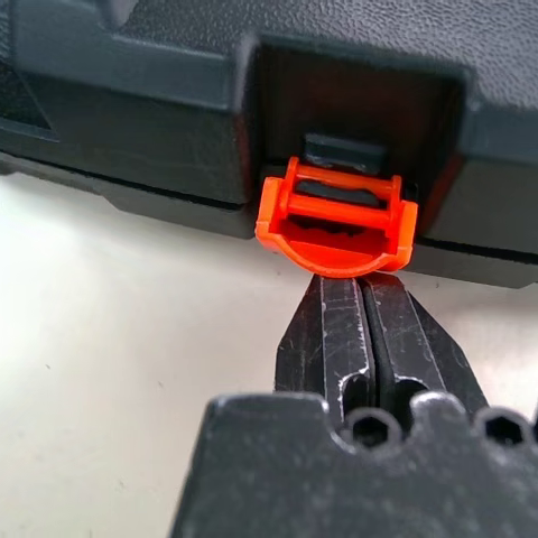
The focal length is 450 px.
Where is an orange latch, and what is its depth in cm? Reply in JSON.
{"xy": [337, 240], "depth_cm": 8.3}
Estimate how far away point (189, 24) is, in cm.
6.3
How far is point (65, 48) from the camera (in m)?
0.064
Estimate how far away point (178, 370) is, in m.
0.115
